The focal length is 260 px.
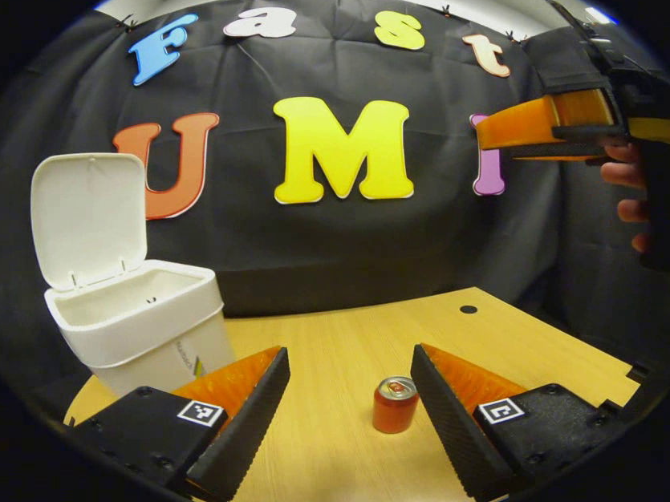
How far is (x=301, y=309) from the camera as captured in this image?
68.4 cm

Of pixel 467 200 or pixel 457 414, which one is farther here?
pixel 467 200

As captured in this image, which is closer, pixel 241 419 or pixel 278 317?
pixel 241 419

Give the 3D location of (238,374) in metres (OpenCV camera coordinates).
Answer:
(-0.048, 0.069, 0.106)

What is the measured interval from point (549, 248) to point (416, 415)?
791mm

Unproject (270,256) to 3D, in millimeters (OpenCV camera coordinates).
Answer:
(-154, 15, 594)

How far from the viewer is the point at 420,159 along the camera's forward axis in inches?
23.91

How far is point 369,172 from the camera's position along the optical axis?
586 mm

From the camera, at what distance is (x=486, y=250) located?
0.72 metres

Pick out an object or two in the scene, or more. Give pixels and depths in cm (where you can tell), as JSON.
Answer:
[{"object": "red pop can", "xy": [395, 405], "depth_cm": 25.7}, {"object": "white desktop bin", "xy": [139, 327]}, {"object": "wooden desk", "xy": [355, 343], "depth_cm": 54.4}]

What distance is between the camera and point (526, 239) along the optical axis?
2.268ft

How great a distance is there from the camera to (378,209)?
1.999ft

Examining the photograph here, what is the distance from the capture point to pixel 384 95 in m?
0.55

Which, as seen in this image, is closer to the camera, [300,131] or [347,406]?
[347,406]

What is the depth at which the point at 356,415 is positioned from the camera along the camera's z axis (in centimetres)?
32.9

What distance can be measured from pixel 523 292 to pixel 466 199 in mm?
466

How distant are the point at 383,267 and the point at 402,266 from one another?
0.06 m

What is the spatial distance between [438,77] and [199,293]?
84.2cm
